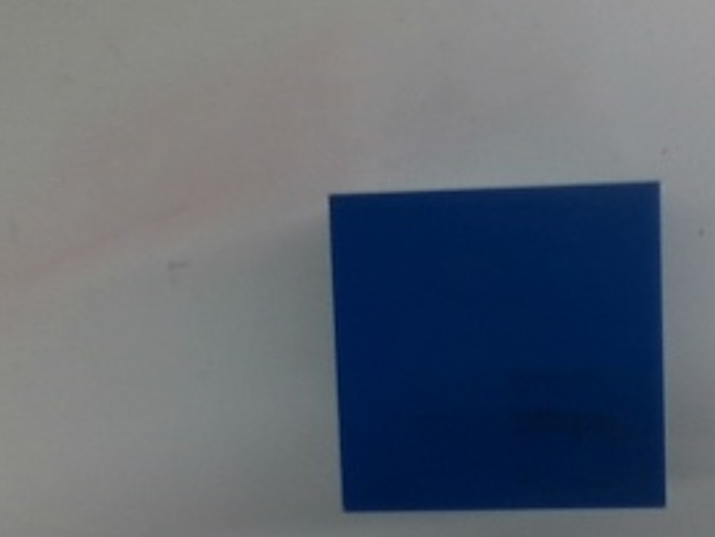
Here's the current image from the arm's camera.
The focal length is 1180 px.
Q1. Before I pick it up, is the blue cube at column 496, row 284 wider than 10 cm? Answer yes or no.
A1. no

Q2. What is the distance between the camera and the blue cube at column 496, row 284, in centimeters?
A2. 16.8 cm

